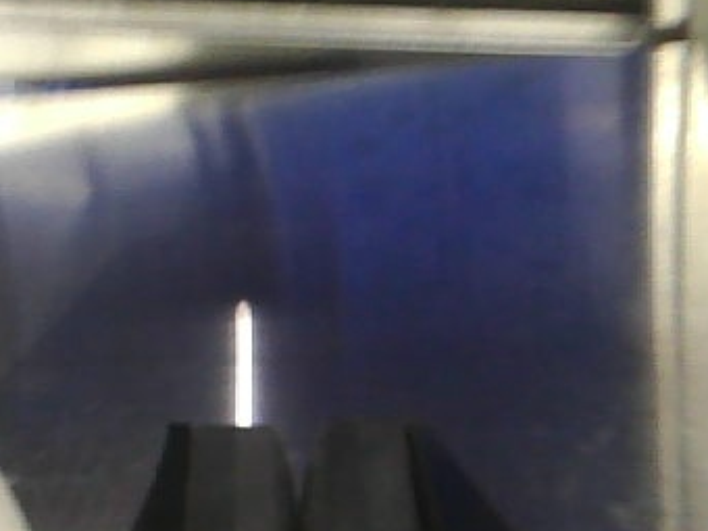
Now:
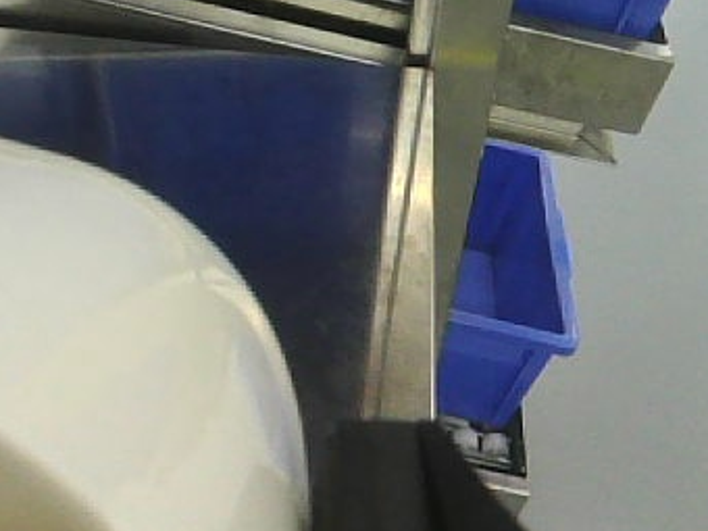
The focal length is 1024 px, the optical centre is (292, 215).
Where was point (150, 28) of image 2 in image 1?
[295, 56]
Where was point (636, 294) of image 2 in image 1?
out of view
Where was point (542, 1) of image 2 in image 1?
out of view
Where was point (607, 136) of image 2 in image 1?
out of view
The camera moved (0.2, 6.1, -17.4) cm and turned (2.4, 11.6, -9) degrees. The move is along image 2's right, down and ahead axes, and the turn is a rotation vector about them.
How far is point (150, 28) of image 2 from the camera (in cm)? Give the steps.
In image 1: (295, 56)
Lens distortion: small
Corrected for the turn = (295, 56) rotated by (-2.4, -11.6, 9) degrees = (108, 83)
Parallax in y = 83 - 28 = 55 px
Pixels from centre = 83 - 215 = -132 px
Depth = (focal length * move down - pixels from centre * move ahead) / parallax = (1024 * 6.1 - (-132) * (-17.4)) / 55 = (6246.4 - 2296.8) / 55 = 3949.6 / 55 = 71.8 cm
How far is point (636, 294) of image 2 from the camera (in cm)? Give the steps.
In image 1: out of view, so can't triangulate
Estimated depth: about 161.1 cm
